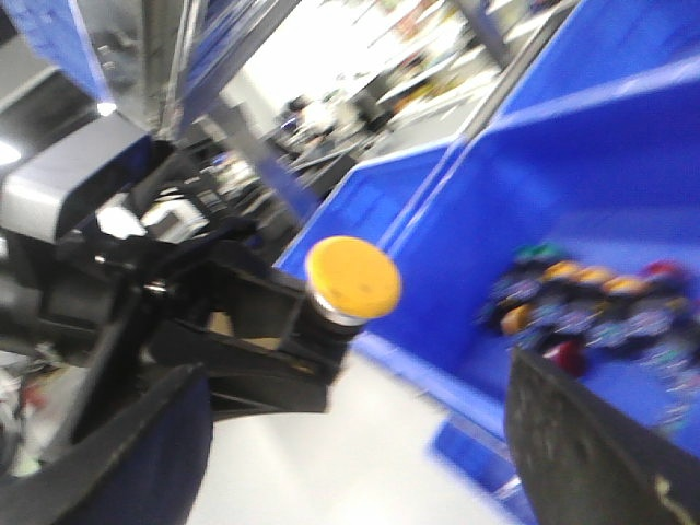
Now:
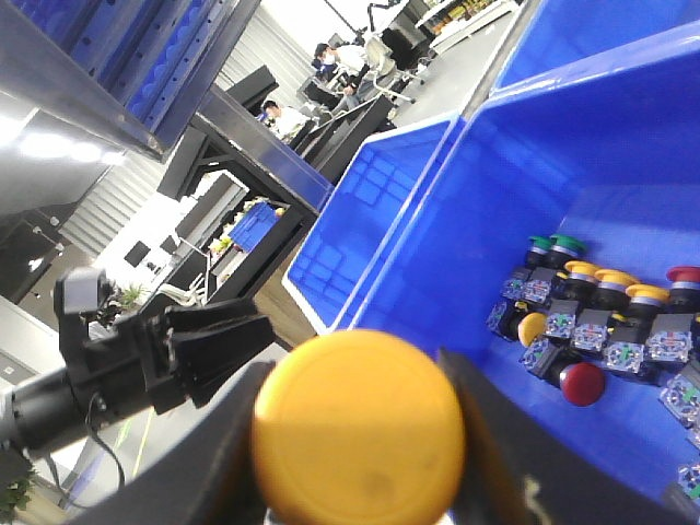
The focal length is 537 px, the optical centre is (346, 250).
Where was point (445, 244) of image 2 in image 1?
[444, 245]
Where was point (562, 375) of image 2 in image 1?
[554, 352]
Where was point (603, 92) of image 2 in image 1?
[601, 115]
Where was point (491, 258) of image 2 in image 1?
[482, 264]
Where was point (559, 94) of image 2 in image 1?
[562, 117]
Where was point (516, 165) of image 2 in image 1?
[509, 185]
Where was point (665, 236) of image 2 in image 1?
[637, 248]
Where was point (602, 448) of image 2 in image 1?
hidden
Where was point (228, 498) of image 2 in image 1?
on the gripper
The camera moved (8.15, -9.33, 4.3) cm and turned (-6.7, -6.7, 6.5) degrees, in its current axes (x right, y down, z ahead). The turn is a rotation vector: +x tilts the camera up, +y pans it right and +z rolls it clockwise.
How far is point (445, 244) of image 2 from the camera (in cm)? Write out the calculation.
Same point in image 1: (444, 245)
Lens distortion: small
With the camera's turn undone = (444, 245) rotated by (6.7, 6.7, -6.5) degrees = (507, 166)
Disparity in y = 166 − 244 = -78 px
Pixels from centre = 166 − 250 = -84 px
Depth = (focal length × move down − pixels from centre × move ahead) / disparity = (537 × (-9.33) − (-84) × 4.3) / (-78) = (-5010.21 − (-361.2)) / (-78) = -4649.01 / (-78) = 59.6 cm
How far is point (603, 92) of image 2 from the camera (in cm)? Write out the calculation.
Same point in image 1: (601, 115)
Lens distortion: small
With the camera's turn undone = (601, 115) rotated by (6.7, 6.7, -6.5) degrees = (673, -1)
Disparity in y = -1 − 92 = -93 px
Pixels from centre = -1 − 250 = -251 px
Depth = (focal length × move down − pixels from centre × move ahead) / disparity = (537 × (-9.33) − (-251) × 4.3) / (-93) = (-5010.21 − (-1079.3)) / (-93) = -3930.91 / (-93) = 42.3 cm
